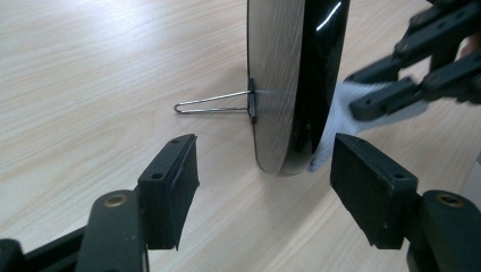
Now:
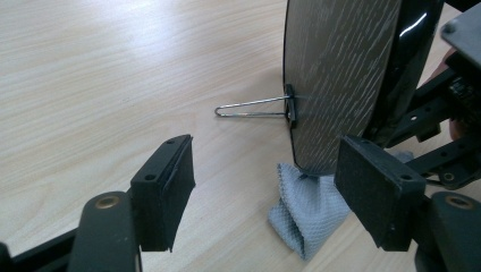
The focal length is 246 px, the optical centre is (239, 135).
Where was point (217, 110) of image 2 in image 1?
[176, 107]
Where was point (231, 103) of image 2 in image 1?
[193, 100]
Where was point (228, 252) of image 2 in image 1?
[188, 253]
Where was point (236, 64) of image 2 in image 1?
[199, 58]
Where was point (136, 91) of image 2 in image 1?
[90, 90]
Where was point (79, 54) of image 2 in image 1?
[25, 52]
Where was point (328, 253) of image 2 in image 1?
[290, 247]
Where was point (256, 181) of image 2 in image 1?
[218, 179]
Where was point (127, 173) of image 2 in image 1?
[79, 179]
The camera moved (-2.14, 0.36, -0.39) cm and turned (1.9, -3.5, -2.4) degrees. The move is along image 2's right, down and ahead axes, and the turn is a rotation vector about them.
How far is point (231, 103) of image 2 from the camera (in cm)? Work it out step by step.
Same point in image 1: (193, 100)
Lens distortion: small
Without the rotation = (193, 100) rotated by (-1.9, 3.5, 2.4) degrees = (210, 107)
Shift in x = 210 - 231 = -21 px
Pixels from centre = 210 - 239 = -29 px
Depth = (focal length * move right - pixels from centre * move ahead) / shift = (246 * (-2.14) - (-29) * (-0.39)) / (-21) = (-526.44 - 11.31) / (-21) = -537.75 / (-21) = 25.6 cm
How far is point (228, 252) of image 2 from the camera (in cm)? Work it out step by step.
Same point in image 1: (188, 253)
Lens distortion: small
Without the rotation = (188, 253) rotated by (-1.9, 3.5, 2.4) degrees = (198, 260)
Shift in x = 198 - 228 = -30 px
Pixels from centre = 198 - 239 = -41 px
Depth = (focal length * move right - pixels from centre * move ahead) / shift = (246 * (-2.14) - (-41) * (-0.39)) / (-30) = (-526.44 - 15.99) / (-30) = -542.43 / (-30) = 18.1 cm
